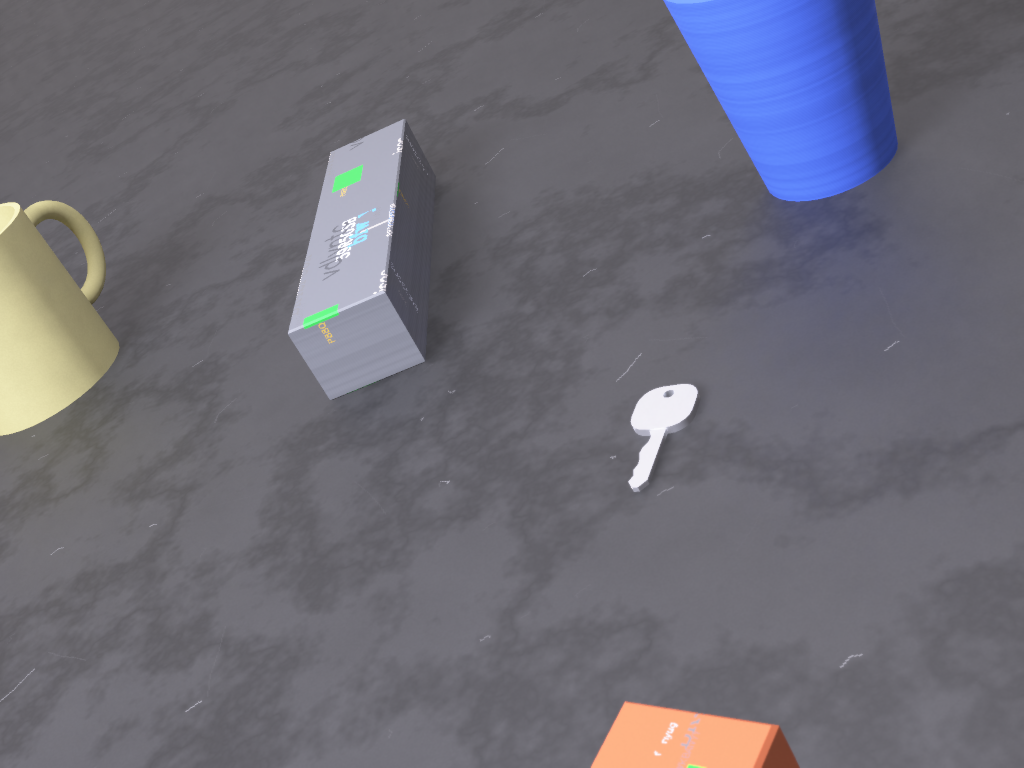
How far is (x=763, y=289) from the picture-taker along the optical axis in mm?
465

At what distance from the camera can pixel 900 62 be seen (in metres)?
0.560

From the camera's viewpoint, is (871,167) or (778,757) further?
(871,167)

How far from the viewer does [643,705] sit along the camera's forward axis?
216 mm

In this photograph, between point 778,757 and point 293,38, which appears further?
point 293,38

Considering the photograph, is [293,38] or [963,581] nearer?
[963,581]

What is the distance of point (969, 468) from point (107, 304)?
21.41 inches

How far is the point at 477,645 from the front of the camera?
1.245 feet

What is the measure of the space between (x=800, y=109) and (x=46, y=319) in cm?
38.3

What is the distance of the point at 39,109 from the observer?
4.291 ft

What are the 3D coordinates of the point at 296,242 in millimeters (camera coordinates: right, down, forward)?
(-116, -76, 702)

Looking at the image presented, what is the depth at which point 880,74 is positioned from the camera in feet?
1.574

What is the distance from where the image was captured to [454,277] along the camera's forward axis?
582 mm

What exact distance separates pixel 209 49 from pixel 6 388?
2.038ft

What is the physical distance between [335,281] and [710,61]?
6.94 inches

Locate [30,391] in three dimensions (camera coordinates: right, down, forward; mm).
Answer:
(-240, 4, 649)

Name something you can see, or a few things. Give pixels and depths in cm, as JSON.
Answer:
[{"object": "box", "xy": [368, 264], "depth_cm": 54.0}, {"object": "mug", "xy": [47, 318], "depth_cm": 64.6}]

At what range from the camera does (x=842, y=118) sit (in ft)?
1.560
